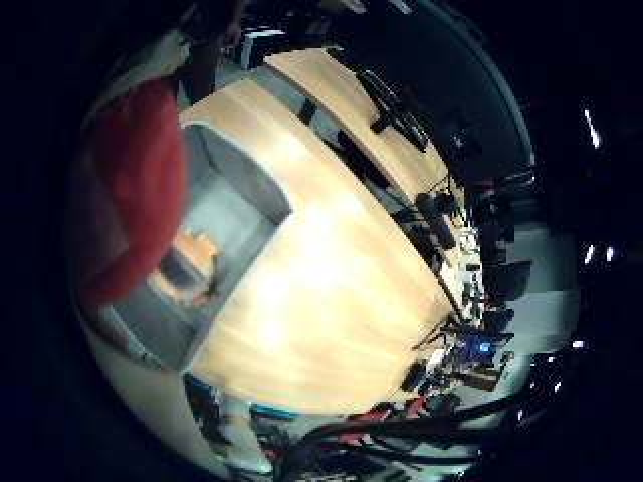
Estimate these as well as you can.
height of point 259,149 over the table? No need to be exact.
0 centimeters
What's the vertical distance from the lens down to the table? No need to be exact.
36 centimeters
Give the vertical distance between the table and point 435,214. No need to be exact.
12 centimeters
